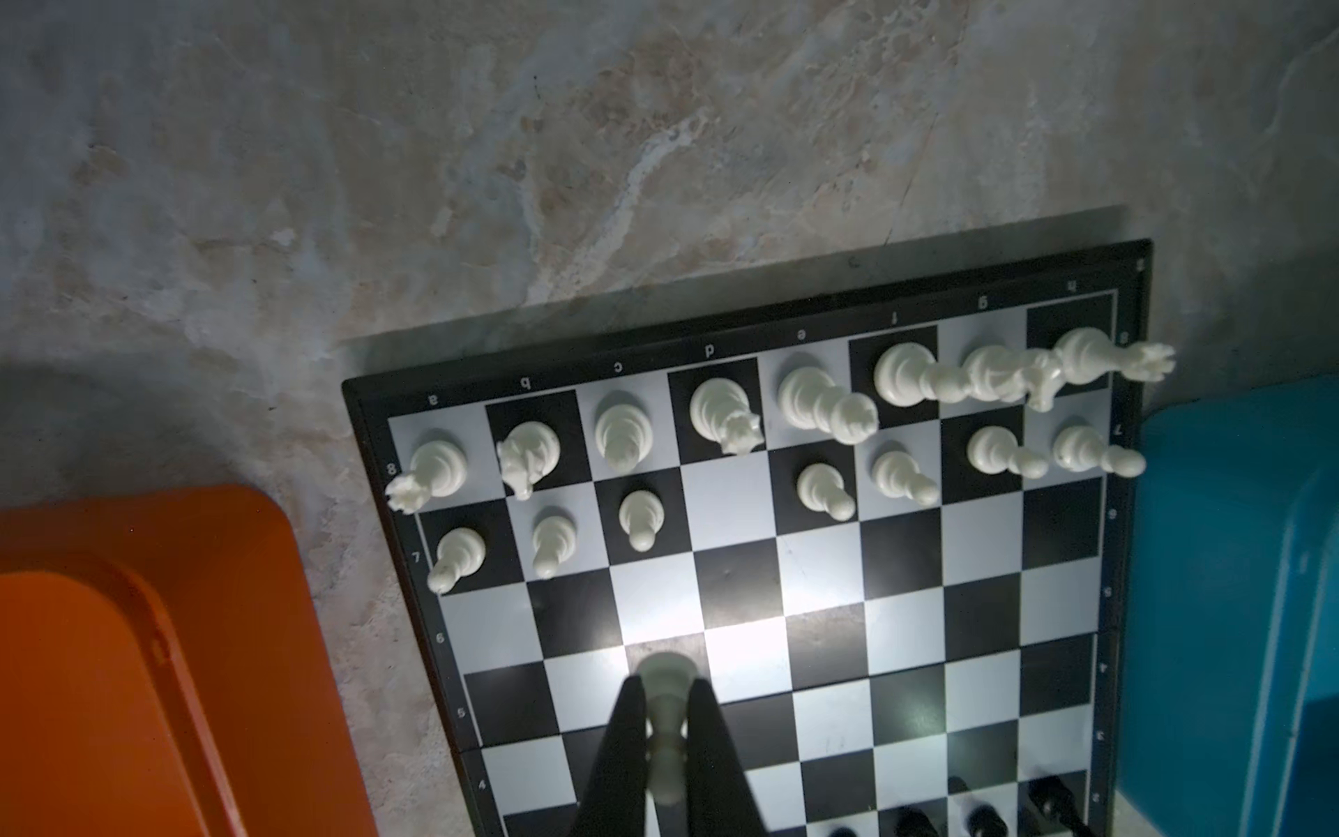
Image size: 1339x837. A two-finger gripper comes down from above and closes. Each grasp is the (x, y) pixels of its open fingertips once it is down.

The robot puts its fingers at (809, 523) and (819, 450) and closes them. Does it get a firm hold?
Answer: Yes

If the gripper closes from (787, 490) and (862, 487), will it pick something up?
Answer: Yes

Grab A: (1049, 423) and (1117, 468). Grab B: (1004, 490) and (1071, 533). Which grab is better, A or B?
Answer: A

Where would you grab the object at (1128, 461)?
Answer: [[1042, 475], [1127, 431]]

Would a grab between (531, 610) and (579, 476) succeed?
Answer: No

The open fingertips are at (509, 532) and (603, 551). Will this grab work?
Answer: Yes

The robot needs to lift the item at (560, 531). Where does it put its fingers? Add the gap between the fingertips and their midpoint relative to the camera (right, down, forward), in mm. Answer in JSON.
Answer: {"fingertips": [[513, 521], [590, 567]], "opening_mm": 32, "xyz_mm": [-39, 39, 170]}

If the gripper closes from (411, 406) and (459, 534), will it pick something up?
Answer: Yes

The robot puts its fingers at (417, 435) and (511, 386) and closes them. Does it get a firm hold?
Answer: No

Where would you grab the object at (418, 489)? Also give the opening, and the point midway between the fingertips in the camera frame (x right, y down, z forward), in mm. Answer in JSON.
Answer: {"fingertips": [[404, 428], [471, 510]], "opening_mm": 33, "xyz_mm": [-74, 12, 158]}

